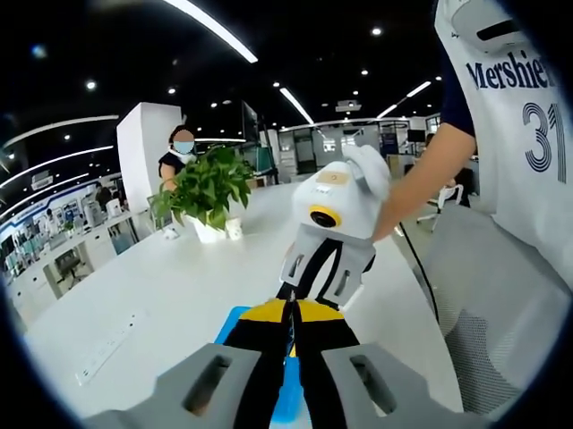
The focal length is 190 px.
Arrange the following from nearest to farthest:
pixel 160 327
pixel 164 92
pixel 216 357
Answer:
pixel 216 357 → pixel 160 327 → pixel 164 92

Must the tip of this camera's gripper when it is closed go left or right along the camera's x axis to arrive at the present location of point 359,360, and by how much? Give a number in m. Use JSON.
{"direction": "right", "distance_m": 0.021}

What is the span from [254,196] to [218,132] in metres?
4.234

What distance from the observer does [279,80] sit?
318.6 centimetres

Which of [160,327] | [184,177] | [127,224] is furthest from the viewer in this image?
[127,224]

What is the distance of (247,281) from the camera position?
41.6 centimetres

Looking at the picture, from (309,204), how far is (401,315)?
10.10 inches

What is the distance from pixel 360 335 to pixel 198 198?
569 millimetres

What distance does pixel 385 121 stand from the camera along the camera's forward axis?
15.223 feet

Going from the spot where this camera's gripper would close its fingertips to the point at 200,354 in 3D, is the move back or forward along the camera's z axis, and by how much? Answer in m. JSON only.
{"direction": "back", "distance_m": 0.068}

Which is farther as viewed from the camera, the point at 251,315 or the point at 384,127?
the point at 384,127

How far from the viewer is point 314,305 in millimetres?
102

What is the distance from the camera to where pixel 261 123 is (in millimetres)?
1804

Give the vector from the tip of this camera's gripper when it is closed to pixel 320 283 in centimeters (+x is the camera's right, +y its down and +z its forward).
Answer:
(6.1, 8.2, 25.5)

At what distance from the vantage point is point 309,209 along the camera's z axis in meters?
0.150

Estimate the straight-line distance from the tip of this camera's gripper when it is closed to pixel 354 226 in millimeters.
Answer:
75

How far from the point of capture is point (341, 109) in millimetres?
4598

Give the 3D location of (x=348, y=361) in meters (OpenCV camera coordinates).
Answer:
(0.020, 0.048, 0.047)

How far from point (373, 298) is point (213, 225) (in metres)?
0.509

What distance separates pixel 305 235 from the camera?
0.650ft

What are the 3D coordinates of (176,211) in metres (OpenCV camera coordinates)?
(-0.390, -0.017, 0.571)

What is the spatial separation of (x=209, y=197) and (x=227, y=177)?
9.2 cm

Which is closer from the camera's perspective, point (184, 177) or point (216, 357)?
point (216, 357)

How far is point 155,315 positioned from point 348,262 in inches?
16.44

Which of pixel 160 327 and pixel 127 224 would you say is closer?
pixel 160 327

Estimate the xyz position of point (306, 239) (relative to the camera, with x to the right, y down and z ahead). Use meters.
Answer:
(0.018, 0.025, 0.196)

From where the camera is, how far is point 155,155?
98.60 inches
